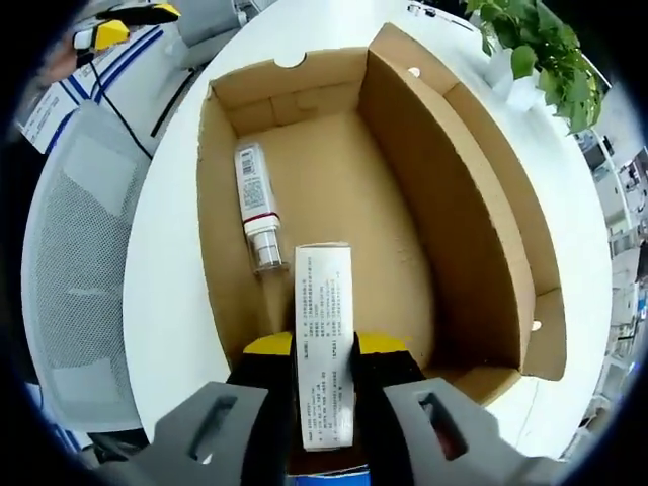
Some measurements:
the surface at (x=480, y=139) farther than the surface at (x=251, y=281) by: 4.2 cm
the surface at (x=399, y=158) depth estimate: 17.5 cm
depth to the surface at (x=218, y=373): 15.3 cm
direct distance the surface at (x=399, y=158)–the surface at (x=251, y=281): 16.2 cm
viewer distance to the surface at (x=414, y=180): 16.5 cm
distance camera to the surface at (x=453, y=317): 14.6 cm
